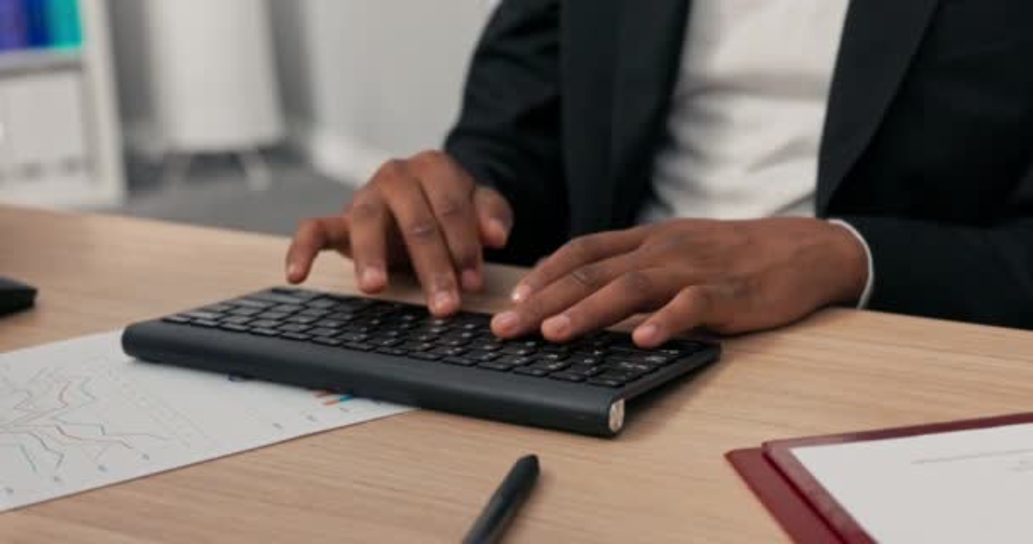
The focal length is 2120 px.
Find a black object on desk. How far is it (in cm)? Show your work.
Pixel: (418, 359)
Edge pixels: (128, 328), (714, 359)
Apparent span = √((714 - 128)² + (359 - 328)²) = 587 px
Actual span ≈ 26.9 cm
Distance = focal length × actual span / apparent span = 2120 × 26.9 / 587 = 97.2 cm
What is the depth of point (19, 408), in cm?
96.4
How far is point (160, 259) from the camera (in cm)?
120.0
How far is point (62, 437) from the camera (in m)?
0.928
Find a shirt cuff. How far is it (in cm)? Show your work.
Pixel: (870, 262)
Edge pixels: (848, 223), (867, 306)
Apparent span = √((867 - 848)² + (306 - 223)²) = 85 px
Actual span ≈ 4.5 cm
Distance = focal length × actual span / apparent span = 2120 × 4.5 / 85 = 112.2 cm
